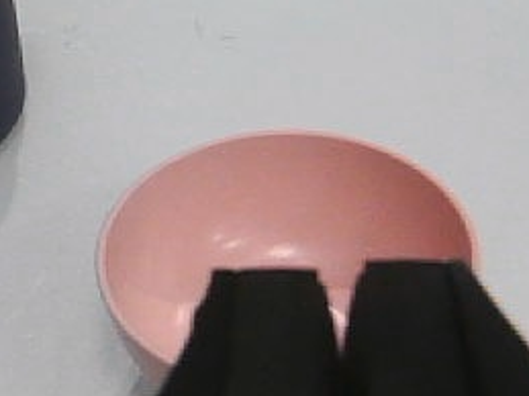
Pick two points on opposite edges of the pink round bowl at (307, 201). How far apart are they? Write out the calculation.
Physical span ≈ 13.4 cm
Edge pixels: (101, 281), (450, 195)
Span in the image = sqrt((450 - 101)^2 + (281 - 195)^2) = 359 px
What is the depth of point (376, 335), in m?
0.095
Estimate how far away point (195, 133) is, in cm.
51.3
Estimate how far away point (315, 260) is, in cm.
41.4
